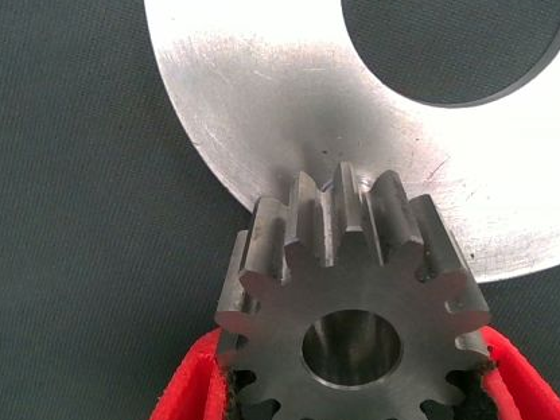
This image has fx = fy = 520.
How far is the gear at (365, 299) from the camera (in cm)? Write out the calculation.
Physical size ≈ 3.8 cm
Edge pixels: (238, 370), (457, 249)
Size in pixels = sqrt((457 - 238)^2 + (370 - 249)^2) = 250 px
Depth = focal length * physical size / size in pixels = 520 * 3.8 / 250 = 7.9 cm
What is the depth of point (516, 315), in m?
0.14
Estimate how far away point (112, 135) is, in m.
0.13
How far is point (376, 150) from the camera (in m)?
0.12
